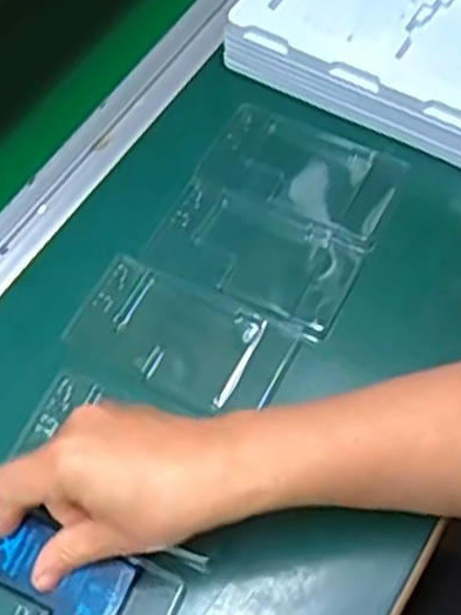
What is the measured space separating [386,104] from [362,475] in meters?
0.282

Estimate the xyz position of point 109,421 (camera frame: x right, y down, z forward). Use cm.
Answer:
(-5.9, 5.5, 41.7)

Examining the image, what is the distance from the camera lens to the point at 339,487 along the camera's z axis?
1.377 feet

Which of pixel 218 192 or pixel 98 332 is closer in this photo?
pixel 98 332

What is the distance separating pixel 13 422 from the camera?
495mm

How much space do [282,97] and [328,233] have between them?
0.128 m

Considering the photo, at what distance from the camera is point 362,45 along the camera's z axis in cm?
60.9

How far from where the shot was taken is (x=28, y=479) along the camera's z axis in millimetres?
408

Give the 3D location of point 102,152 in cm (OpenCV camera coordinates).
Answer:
(-9.2, -11.1, 62.5)

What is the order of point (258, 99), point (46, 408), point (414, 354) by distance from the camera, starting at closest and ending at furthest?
point (46, 408)
point (414, 354)
point (258, 99)

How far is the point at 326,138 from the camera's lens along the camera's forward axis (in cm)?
60.9

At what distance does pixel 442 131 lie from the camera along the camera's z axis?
586mm

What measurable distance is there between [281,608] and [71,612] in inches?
4.27

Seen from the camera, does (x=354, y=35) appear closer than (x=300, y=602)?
No

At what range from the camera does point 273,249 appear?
0.565 metres

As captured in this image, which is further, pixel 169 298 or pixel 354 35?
pixel 354 35

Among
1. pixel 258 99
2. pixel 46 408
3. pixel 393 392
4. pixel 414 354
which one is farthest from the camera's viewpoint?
pixel 258 99

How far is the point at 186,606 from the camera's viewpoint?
448mm

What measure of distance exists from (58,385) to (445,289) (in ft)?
0.822

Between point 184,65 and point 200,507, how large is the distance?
0.371 metres

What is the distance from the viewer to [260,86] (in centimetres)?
64.0

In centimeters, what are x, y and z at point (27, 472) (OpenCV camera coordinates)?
(-9.7, 7.9, 41.0)
